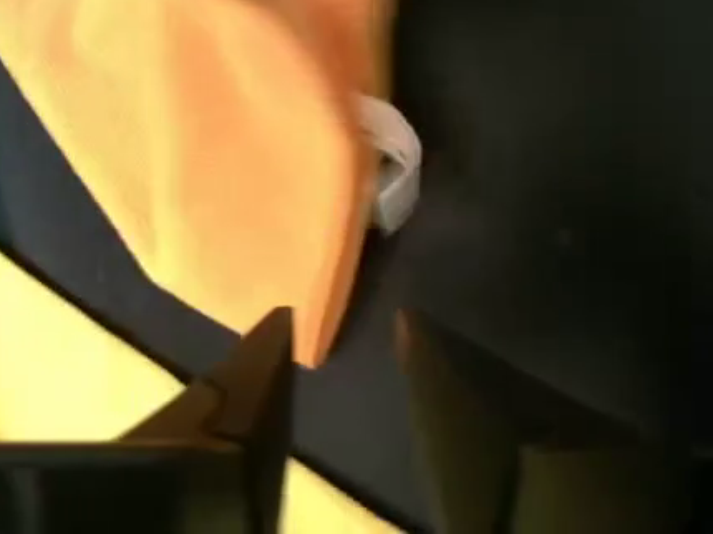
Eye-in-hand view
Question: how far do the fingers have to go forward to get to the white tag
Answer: 0.059 metres

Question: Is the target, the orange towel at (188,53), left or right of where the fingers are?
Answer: left

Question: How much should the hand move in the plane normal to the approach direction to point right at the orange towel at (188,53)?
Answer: left 0.045 metres, then up 0.053 metres

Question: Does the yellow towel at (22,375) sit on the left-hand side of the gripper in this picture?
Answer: yes

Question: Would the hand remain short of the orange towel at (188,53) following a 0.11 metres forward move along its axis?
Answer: no

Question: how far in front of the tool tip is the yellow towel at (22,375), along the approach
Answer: 0.098 metres

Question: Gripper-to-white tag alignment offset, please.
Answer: right 0.018 metres, then up 0.030 metres

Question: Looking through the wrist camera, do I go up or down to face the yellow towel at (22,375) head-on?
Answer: down

